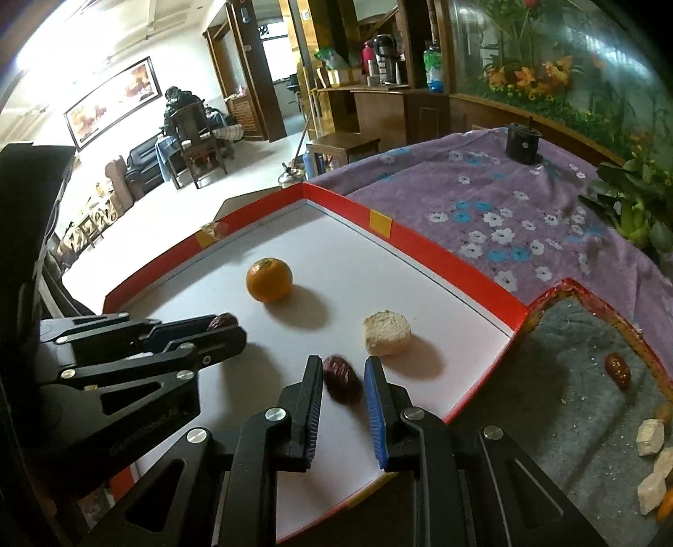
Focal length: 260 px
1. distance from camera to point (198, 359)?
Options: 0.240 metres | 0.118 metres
0.118 metres
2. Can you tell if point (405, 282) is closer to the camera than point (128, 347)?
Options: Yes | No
No
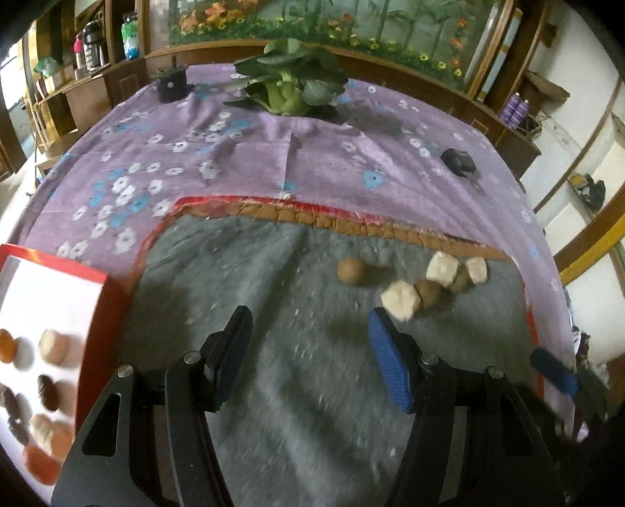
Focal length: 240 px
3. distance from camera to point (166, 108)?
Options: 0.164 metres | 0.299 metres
0.299 metres
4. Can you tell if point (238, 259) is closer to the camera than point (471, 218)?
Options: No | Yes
Yes
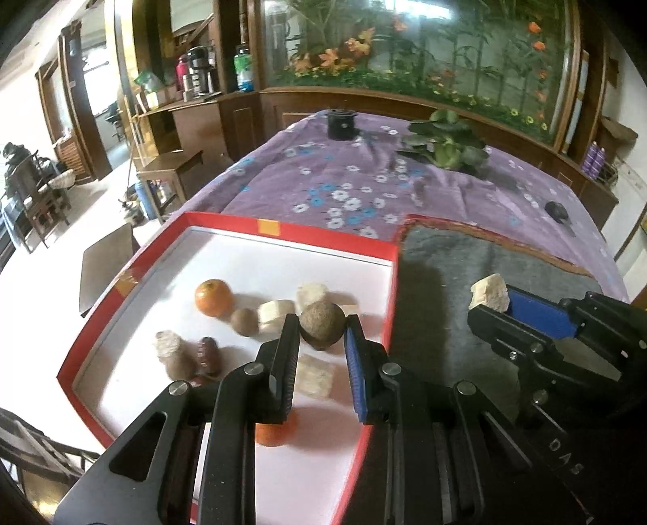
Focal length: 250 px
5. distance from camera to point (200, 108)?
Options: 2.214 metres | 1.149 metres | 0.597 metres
1.149 metres
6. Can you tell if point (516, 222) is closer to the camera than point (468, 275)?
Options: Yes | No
No
